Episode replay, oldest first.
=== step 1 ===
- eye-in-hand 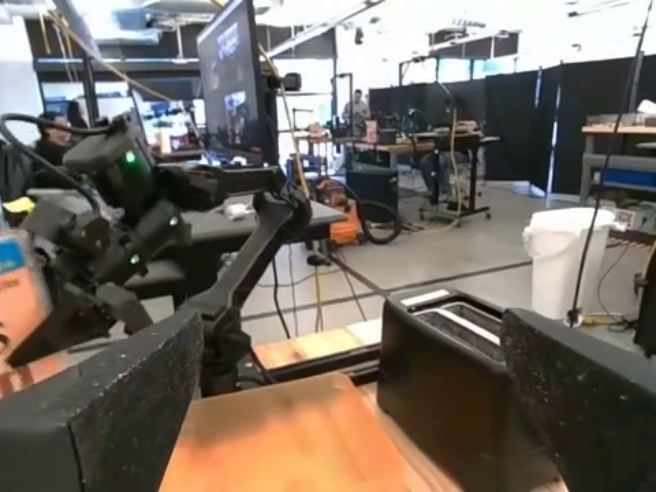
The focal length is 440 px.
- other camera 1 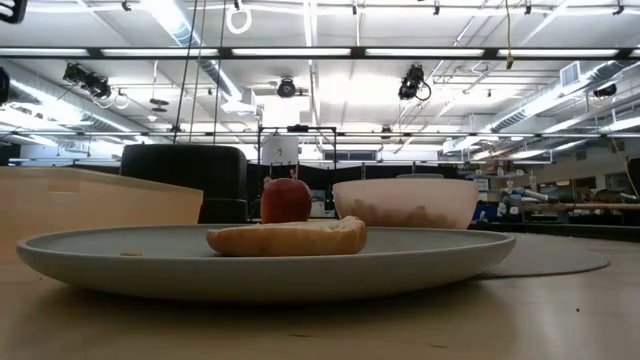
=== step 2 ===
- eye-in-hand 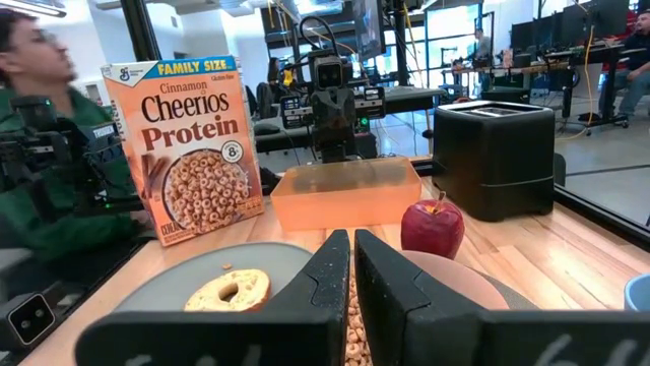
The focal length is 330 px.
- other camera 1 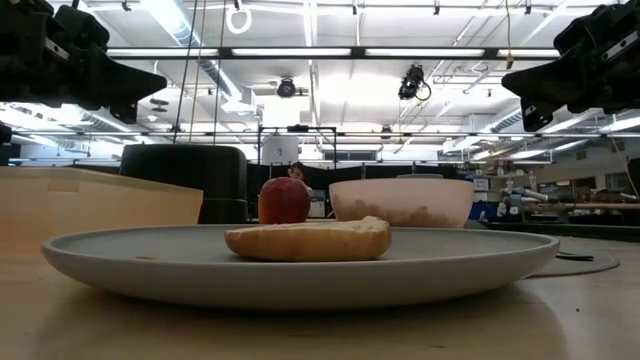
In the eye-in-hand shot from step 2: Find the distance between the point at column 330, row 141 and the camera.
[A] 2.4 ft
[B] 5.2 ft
[A]
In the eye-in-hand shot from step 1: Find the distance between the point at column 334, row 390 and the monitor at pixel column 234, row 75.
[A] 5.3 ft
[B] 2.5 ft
[B]
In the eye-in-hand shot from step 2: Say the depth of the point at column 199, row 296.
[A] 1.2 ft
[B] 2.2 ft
[A]
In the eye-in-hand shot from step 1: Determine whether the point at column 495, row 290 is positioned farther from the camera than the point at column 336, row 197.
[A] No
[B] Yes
[A]
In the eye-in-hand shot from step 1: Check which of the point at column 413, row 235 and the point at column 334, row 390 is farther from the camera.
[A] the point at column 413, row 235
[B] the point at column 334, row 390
[A]
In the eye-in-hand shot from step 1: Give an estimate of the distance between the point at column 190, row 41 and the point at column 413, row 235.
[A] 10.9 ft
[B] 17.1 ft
[A]
